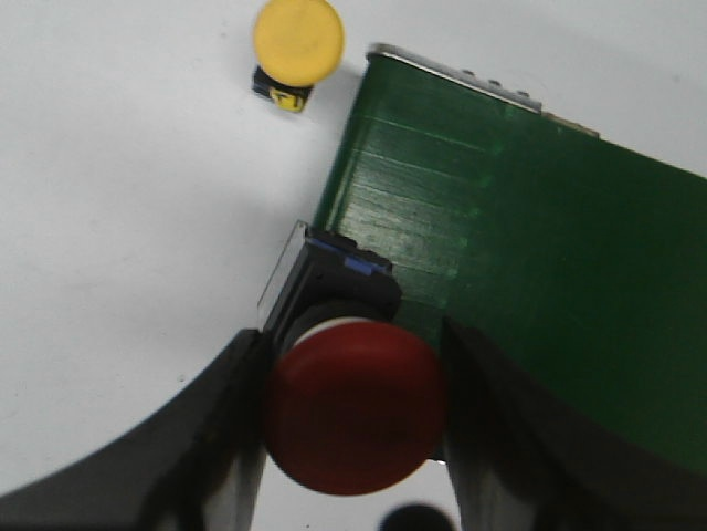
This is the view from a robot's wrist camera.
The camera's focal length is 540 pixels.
> Tell me how far into the scene the green belt at (x=530, y=277) sits, measured from the camera.
Approx. 254 millimetres.
> Measure how far the green belt at (x=530, y=277) and the yellow button at (x=296, y=44) are from each other.
Approx. 147 millimetres.
> distance from camera to the yellow button at (x=296, y=44)?
Approx. 224 millimetres.
